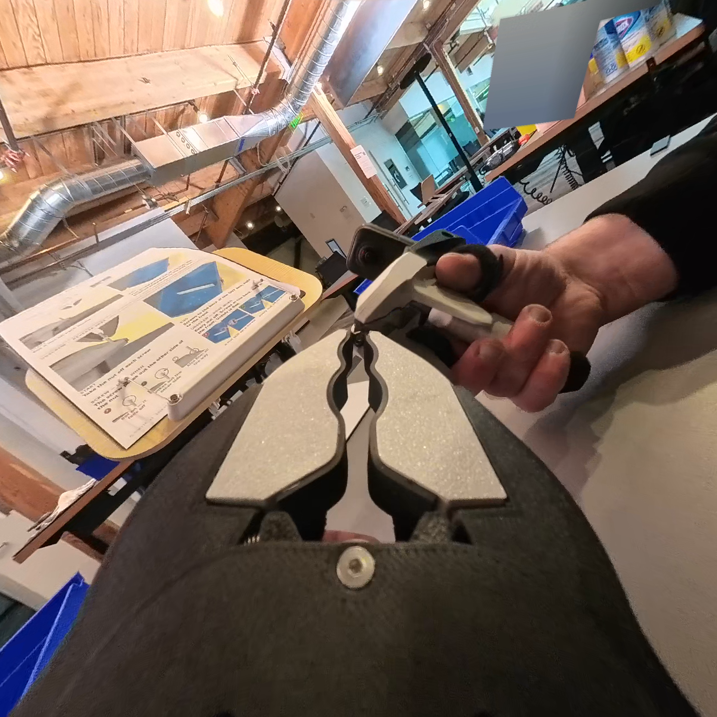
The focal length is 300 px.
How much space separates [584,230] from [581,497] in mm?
180

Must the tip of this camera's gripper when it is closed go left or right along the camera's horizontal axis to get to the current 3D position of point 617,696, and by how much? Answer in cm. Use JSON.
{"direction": "right", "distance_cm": 3.2}

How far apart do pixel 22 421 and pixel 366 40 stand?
18.098ft

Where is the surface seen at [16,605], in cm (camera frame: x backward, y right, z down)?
(-320.1, -363.4, 262.9)

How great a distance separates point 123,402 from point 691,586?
445 millimetres

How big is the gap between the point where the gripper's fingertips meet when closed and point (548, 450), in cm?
15.7

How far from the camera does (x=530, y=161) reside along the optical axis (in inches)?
58.59

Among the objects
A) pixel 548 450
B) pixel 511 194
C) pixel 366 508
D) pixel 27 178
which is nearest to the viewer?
pixel 548 450

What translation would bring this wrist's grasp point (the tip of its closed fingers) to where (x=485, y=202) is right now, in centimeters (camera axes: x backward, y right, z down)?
(-44.1, 24.6, -29.2)

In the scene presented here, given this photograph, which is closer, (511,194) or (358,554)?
(358,554)

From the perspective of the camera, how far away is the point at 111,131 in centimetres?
309.2

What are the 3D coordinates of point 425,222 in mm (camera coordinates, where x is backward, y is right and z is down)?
(-3175, 711, -1437)

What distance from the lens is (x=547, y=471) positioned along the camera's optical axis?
0.069 metres

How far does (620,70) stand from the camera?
122.5 centimetres

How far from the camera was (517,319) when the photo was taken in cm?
18.3

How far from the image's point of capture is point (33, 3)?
2038 mm

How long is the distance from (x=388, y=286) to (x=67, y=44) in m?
4.007

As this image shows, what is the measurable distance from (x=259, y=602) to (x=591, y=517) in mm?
183

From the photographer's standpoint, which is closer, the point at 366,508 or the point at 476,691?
the point at 476,691

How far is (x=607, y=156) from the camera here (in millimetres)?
1747

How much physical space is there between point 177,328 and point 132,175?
138.79 inches

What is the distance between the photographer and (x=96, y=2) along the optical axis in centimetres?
226.3

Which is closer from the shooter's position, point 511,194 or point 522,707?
point 522,707

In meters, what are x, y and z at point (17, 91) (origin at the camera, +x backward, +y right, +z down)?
(-2.237, -2.535, -1.987)

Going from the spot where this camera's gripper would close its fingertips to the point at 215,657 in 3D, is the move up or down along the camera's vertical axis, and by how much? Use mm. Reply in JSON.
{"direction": "down", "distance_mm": 50}

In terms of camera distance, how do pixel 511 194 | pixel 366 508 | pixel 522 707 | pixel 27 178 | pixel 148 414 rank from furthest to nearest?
pixel 27 178
pixel 511 194
pixel 148 414
pixel 366 508
pixel 522 707

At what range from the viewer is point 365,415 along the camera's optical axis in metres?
0.410
